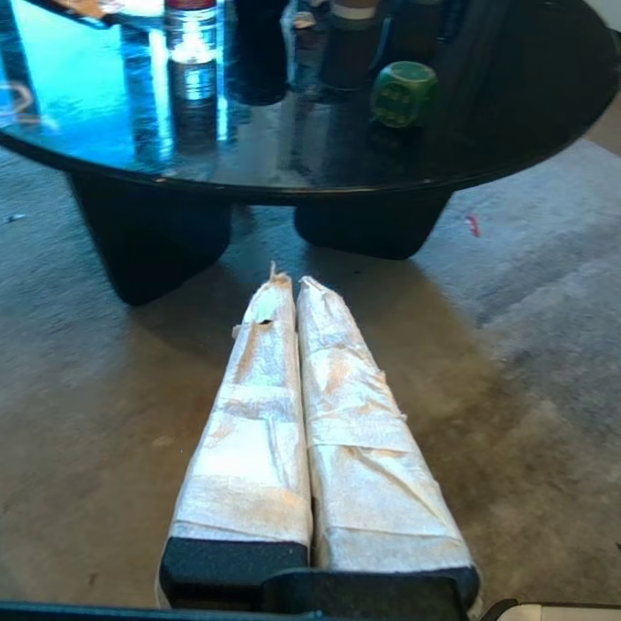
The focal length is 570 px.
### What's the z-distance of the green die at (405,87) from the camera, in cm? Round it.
Approximately 56 cm.

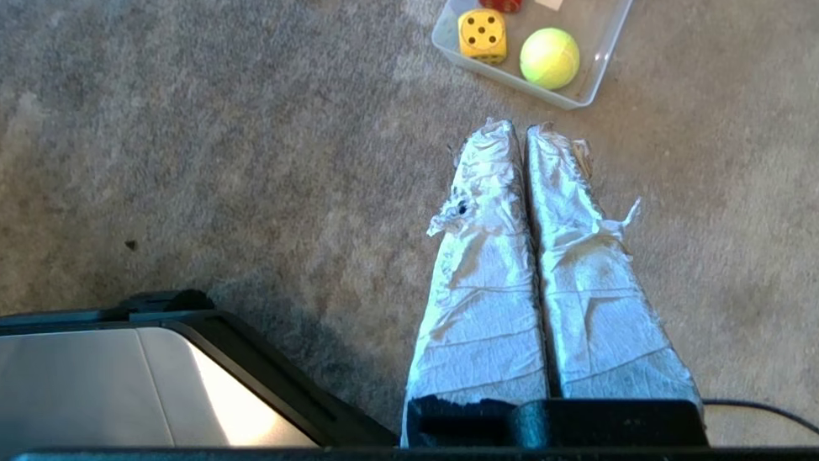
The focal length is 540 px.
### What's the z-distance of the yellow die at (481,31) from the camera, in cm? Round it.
Approximately 60 cm.

